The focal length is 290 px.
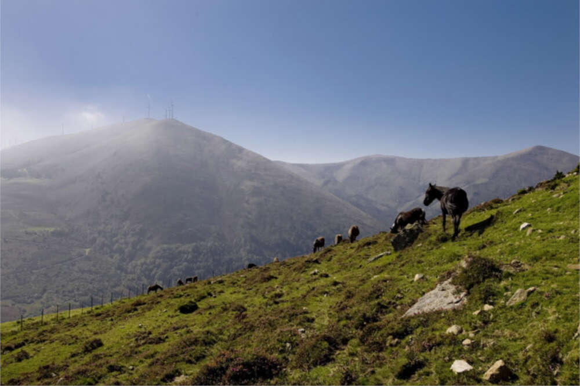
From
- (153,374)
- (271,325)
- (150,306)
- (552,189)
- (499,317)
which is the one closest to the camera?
(499,317)

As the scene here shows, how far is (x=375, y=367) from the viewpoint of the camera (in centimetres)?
1043

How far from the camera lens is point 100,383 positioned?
15.7m

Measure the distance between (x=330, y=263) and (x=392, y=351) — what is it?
22447 millimetres

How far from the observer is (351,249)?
120ft

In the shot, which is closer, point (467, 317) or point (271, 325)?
point (467, 317)

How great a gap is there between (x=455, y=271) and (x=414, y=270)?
16.9ft

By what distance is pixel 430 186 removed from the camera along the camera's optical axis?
83.1 ft

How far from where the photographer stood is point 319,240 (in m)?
52.9

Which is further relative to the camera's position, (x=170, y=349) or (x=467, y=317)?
(x=170, y=349)

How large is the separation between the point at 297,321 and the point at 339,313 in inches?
102

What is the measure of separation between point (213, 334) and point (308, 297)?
7.00 meters

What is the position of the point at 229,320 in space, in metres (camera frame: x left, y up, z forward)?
(4.49, -9.45, 21.42)

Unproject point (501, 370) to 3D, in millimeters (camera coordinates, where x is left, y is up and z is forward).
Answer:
(-5646, -4724, 7727)

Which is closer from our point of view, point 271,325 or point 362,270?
point 271,325

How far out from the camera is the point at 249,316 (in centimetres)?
2092

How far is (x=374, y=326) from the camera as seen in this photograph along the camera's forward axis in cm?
1289

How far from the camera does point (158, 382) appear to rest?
14008 millimetres

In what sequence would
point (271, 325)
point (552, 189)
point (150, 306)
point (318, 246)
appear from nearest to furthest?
point (271, 325)
point (552, 189)
point (150, 306)
point (318, 246)

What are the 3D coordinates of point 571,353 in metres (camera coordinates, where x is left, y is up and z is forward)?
(-7.08, -4.05, 7.29)

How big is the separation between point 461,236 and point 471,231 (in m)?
1.01

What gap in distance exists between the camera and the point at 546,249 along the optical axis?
13.2 meters

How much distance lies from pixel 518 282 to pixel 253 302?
1973cm
